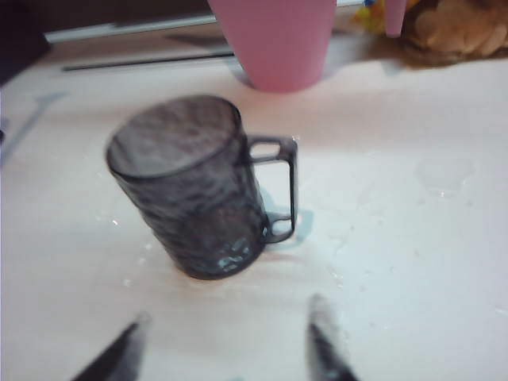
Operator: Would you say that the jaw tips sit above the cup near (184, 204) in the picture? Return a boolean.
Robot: False
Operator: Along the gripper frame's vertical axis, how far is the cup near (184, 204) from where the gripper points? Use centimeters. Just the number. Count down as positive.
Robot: 2.2
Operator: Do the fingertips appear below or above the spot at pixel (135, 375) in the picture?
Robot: Above
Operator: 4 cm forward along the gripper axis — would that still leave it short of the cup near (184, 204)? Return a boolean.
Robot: True
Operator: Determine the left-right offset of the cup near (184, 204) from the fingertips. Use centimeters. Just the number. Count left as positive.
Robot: 3.1
